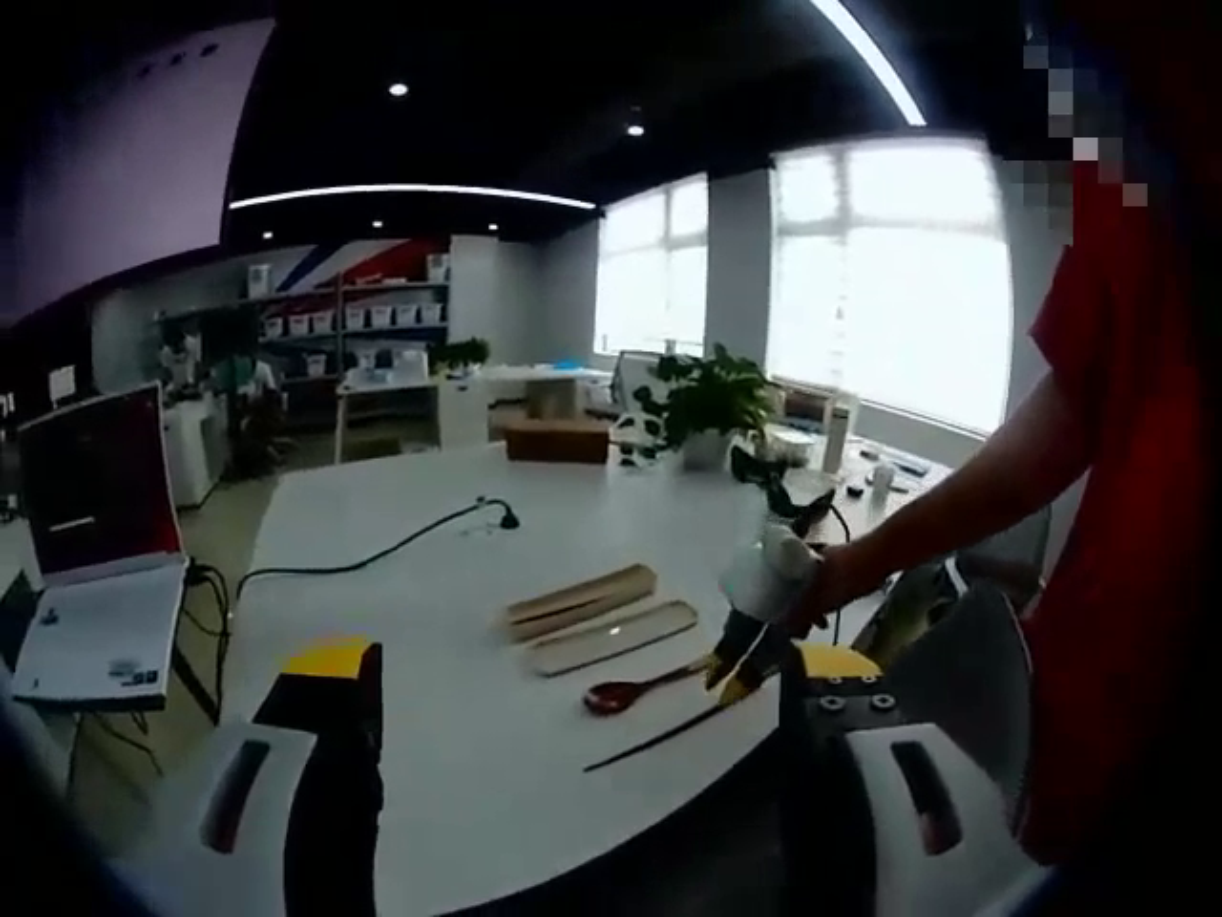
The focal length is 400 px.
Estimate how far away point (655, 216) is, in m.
3.80
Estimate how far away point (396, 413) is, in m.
4.87
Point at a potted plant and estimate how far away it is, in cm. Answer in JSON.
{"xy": [718, 400], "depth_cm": 110.9}
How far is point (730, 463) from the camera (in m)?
1.18
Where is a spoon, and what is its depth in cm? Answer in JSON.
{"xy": [608, 698], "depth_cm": 37.9}
